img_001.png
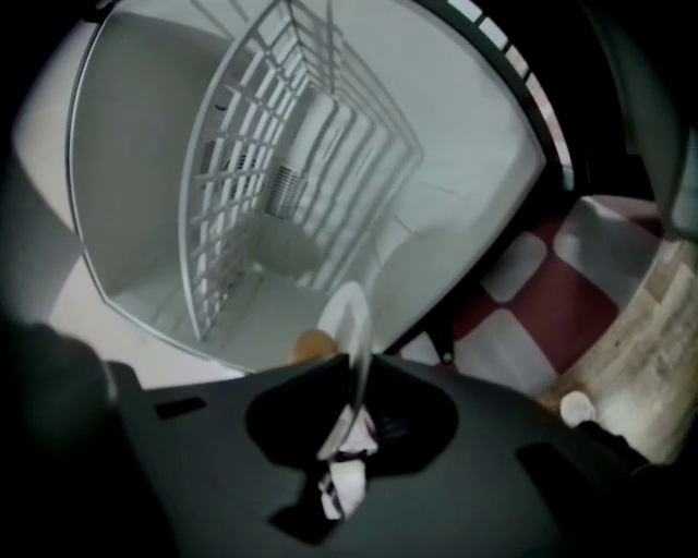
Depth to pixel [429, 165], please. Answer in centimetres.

19.8

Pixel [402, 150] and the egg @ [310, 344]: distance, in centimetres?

30.4

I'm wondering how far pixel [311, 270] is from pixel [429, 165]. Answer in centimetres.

29.0

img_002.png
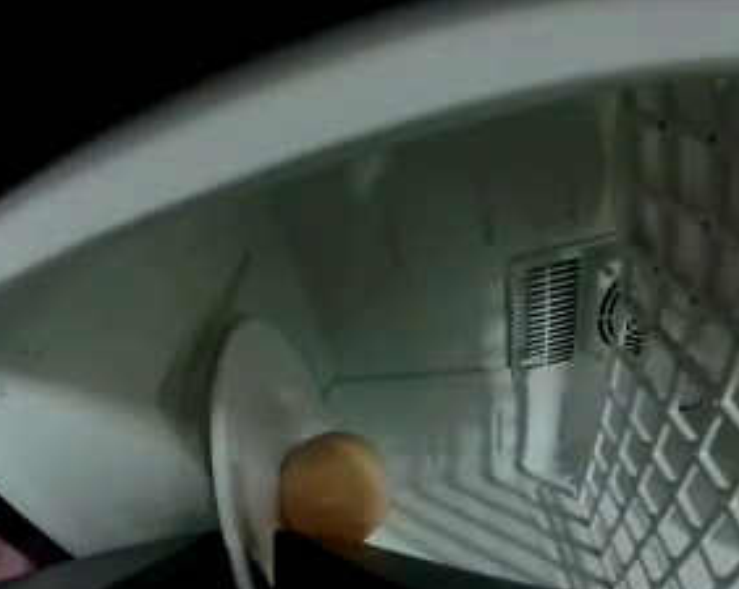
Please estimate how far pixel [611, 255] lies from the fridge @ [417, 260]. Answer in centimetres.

13.1

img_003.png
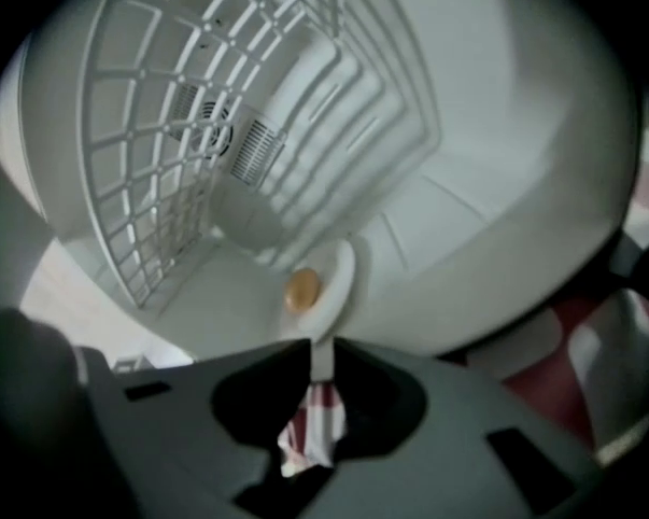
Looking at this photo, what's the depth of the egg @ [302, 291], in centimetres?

17.7

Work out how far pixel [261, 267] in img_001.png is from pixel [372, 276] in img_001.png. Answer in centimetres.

24.4

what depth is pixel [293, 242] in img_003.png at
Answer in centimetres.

28.6

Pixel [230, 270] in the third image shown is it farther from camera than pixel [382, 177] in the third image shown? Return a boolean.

true

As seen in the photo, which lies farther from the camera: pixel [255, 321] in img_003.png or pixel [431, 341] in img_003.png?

pixel [255, 321] in img_003.png

